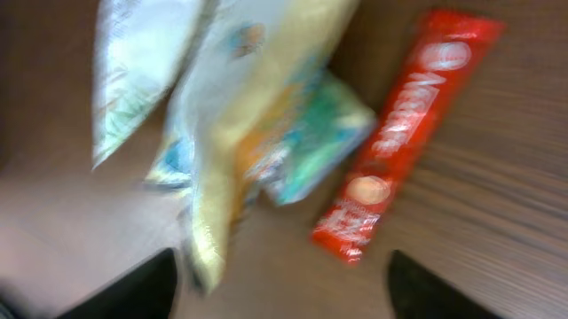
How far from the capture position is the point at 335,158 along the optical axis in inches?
6.79

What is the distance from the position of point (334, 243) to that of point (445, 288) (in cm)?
13.2

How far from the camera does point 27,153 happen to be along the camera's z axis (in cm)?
36.0

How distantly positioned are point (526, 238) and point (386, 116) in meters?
0.099

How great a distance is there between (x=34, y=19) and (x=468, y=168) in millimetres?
466

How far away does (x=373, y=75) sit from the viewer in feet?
0.596

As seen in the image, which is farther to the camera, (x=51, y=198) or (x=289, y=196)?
(x=51, y=198)

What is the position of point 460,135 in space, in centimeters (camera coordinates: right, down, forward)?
(10.3, -1.3, 16.4)

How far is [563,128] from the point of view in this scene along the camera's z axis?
14.5 centimetres

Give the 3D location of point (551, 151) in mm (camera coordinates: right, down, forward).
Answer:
(140, -3, 148)

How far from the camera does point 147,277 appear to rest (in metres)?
0.073

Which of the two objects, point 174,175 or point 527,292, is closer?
point 527,292

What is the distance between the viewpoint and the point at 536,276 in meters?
0.153

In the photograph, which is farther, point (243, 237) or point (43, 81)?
point (43, 81)

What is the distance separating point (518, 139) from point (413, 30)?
84mm

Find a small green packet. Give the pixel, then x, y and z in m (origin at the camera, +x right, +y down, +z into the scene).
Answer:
(312, 133), at (0.018, -0.015, 0.170)

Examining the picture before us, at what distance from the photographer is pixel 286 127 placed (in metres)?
0.167

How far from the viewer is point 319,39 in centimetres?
14.4
